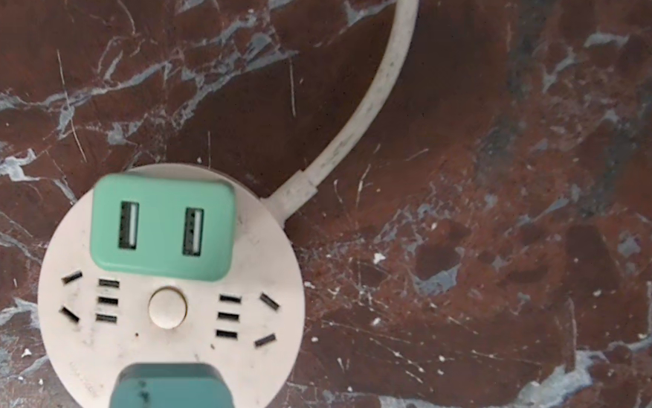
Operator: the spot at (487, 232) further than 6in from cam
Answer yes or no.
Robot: yes
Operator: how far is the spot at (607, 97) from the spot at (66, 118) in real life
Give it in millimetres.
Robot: around 212mm
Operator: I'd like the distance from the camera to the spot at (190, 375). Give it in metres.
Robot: around 0.104m
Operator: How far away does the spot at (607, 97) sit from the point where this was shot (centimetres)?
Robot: around 23.4cm
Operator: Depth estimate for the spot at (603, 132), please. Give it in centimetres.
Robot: around 23.5cm
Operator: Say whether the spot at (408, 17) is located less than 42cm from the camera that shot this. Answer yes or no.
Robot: yes
